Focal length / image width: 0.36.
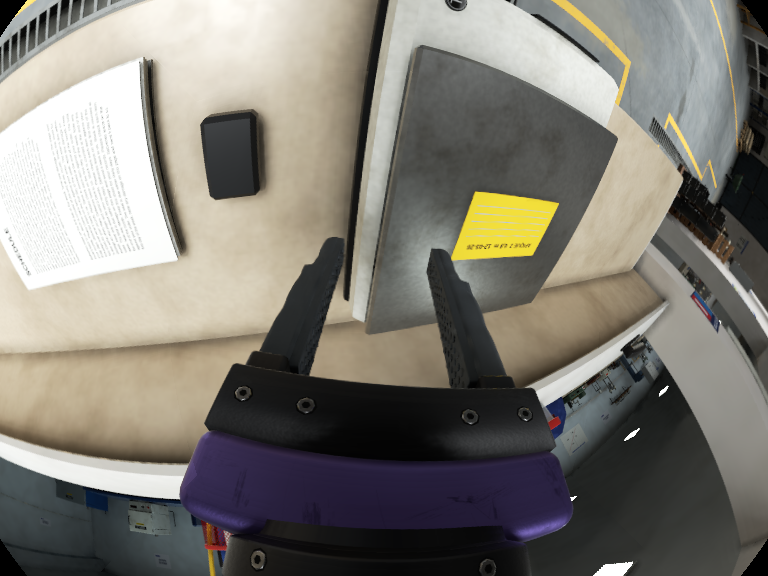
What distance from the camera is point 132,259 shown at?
0.711 feet

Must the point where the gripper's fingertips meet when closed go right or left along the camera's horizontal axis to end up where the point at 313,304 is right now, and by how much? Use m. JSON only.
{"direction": "left", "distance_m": 0.029}

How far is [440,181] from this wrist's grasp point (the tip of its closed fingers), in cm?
8.4

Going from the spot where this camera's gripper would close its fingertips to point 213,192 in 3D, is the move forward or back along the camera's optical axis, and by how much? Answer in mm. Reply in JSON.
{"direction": "forward", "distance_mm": 41}

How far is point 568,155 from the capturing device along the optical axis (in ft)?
0.71

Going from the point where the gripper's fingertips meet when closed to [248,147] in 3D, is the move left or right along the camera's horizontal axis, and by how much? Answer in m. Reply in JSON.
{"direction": "left", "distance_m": 0.116}

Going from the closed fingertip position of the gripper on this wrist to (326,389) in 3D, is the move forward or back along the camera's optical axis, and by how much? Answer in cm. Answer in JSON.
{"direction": "back", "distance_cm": 10.7}

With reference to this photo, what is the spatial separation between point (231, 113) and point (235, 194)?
0.07 metres

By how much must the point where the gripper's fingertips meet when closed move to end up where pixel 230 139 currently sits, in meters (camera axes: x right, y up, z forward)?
(-0.129, 0.103, 0.015)

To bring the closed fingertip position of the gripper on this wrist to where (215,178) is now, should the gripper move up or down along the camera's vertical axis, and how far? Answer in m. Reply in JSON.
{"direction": "up", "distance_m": 0.077}

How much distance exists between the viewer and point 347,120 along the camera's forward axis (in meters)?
0.23

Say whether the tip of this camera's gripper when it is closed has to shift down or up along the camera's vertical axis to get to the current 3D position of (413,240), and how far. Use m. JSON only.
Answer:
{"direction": "up", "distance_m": 0.021}

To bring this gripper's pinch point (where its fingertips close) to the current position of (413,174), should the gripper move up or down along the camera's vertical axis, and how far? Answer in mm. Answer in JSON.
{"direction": "up", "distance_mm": 64}

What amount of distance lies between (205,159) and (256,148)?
0.05 meters

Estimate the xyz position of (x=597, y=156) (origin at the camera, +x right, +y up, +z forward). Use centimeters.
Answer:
(24.5, 15.1, 22.5)

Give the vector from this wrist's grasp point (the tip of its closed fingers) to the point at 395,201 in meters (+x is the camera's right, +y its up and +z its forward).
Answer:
(0.007, 0.046, 0.037)

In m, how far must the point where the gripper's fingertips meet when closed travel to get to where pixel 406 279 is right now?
0.11

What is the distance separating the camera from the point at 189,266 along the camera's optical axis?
27.9 cm

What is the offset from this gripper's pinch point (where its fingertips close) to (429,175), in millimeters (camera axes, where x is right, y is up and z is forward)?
(33, 65, 29)

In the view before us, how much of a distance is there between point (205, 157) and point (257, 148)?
0.05 metres
